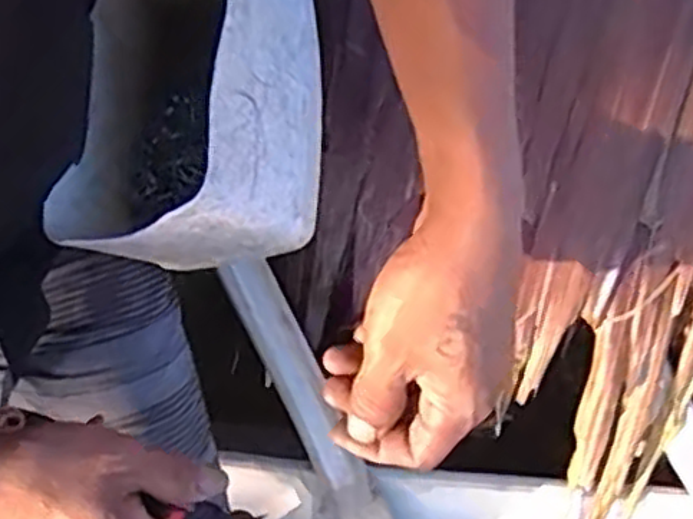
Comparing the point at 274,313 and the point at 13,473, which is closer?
the point at 13,473

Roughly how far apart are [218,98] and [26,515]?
221 millimetres

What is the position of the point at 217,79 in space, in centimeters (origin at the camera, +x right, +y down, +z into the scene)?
(-6.6, -9.2, 43.7)

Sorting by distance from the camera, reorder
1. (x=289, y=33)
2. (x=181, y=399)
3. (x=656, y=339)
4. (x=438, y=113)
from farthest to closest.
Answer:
(x=656, y=339) → (x=181, y=399) → (x=289, y=33) → (x=438, y=113)

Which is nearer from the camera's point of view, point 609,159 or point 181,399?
point 181,399

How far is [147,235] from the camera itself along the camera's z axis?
439 millimetres

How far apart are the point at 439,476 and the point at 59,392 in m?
0.36

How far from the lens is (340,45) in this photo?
591 millimetres

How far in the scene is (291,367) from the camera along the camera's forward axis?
0.67 m

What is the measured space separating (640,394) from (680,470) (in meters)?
0.09

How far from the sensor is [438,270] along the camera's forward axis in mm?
355

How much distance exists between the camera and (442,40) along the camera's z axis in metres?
0.34

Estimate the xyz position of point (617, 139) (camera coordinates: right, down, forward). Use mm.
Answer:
(183, -81, 612)

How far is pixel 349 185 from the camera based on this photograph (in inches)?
24.51

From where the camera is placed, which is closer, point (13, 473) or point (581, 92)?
point (13, 473)

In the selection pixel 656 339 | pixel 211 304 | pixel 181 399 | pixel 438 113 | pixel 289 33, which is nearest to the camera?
pixel 438 113

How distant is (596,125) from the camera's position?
1.983 feet

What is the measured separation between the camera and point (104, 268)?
0.51m

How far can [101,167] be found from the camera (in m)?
0.51

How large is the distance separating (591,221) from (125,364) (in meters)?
0.34

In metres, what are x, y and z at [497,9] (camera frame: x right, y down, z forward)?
(0.056, -0.095, 0.339)

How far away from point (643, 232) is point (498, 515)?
274 mm

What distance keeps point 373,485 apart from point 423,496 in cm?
5.2
